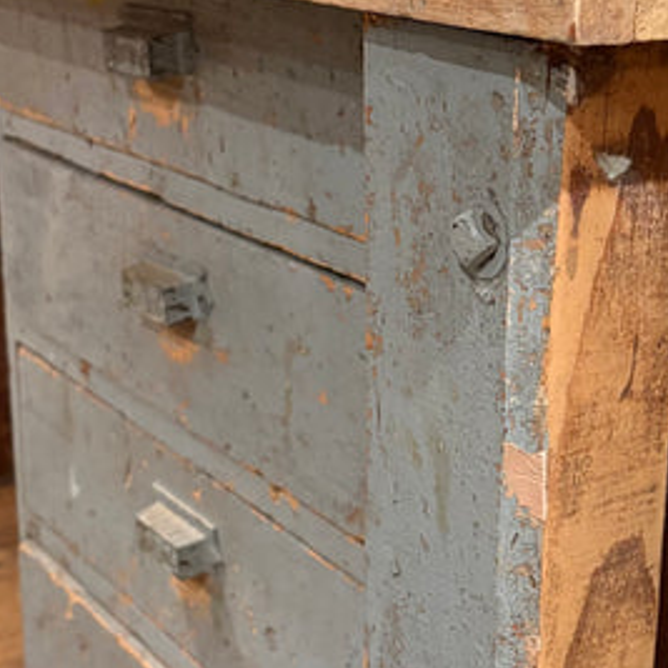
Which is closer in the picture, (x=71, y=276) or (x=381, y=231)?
(x=381, y=231)

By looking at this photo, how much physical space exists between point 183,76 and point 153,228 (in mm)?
122

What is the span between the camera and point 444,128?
599 millimetres

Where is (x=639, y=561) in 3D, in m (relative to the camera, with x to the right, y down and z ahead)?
(0.14, 0.11, 0.63)

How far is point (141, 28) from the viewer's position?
906 mm

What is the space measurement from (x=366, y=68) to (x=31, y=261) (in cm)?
59

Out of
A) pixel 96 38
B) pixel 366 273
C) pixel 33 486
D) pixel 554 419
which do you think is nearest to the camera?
pixel 554 419

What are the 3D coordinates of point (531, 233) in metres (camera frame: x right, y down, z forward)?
(0.08, -0.04, 0.56)

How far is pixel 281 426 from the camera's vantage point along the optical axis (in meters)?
0.84

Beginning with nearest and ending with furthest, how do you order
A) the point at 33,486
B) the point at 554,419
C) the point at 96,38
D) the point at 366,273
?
1. the point at 554,419
2. the point at 366,273
3. the point at 96,38
4. the point at 33,486

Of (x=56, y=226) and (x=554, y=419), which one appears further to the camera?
(x=56, y=226)

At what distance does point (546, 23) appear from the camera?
1.63 feet

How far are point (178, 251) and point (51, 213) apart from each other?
0.73 ft

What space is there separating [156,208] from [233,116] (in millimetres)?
138

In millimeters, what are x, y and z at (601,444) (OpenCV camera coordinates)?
(116, 48, 595)

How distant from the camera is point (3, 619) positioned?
1502mm

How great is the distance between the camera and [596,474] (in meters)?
0.60

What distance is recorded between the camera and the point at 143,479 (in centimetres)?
104

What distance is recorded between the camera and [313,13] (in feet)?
2.43

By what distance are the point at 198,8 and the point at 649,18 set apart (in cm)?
41

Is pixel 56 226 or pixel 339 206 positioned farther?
pixel 56 226

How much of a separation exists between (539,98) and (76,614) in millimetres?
771

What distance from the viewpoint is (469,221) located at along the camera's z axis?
0.59m
